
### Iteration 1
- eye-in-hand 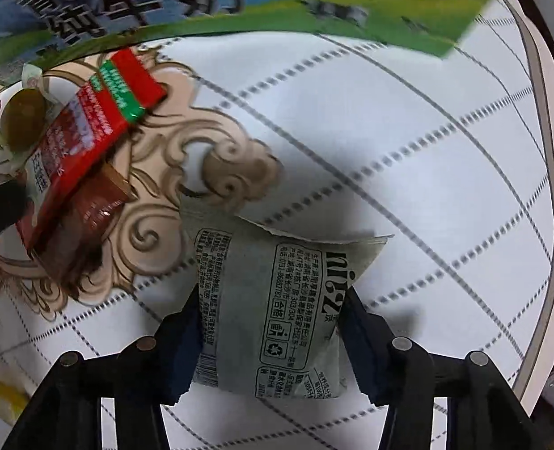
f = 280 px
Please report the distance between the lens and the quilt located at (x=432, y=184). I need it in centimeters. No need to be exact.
About 11 centimetres
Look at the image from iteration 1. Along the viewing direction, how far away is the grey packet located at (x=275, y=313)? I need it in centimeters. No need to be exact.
About 9 centimetres

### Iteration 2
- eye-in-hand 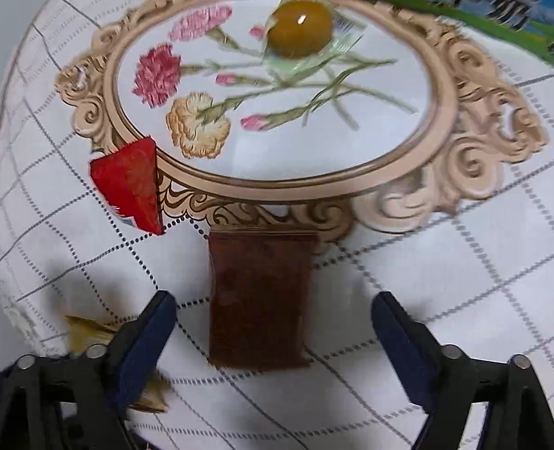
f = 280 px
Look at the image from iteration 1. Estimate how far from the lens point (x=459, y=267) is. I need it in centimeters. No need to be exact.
About 11 centimetres
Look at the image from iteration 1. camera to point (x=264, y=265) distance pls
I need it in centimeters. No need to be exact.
About 10 centimetres

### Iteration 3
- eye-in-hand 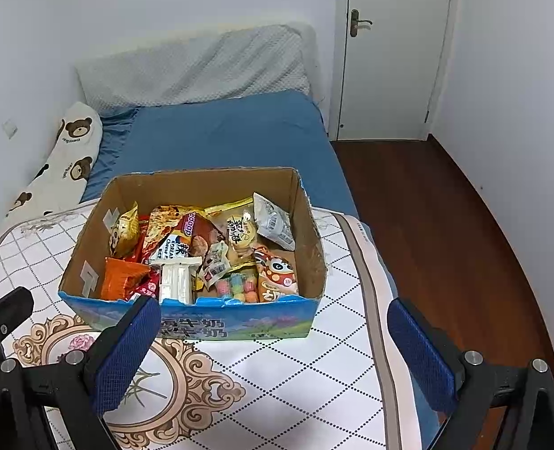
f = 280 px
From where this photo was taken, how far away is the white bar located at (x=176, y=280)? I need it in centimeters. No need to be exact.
About 36 centimetres
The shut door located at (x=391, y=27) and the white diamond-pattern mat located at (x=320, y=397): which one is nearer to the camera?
The white diamond-pattern mat
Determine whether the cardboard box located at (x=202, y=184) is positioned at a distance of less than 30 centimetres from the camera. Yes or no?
No
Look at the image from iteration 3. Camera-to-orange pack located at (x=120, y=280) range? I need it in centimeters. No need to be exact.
About 35 centimetres
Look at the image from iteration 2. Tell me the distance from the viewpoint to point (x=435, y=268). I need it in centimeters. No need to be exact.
About 13 centimetres
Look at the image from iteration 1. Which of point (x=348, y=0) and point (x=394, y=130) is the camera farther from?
Point (x=394, y=130)
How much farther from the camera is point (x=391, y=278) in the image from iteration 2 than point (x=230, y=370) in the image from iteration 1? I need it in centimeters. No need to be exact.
5 centimetres
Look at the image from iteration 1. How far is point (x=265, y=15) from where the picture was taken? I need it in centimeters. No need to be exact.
About 10 centimetres
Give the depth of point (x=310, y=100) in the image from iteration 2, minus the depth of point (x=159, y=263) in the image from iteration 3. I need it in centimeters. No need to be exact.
-25 centimetres
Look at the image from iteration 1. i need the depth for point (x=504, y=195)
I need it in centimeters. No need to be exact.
About 11 centimetres
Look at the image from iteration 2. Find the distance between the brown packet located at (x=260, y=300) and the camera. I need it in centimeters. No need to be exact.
About 16 centimetres
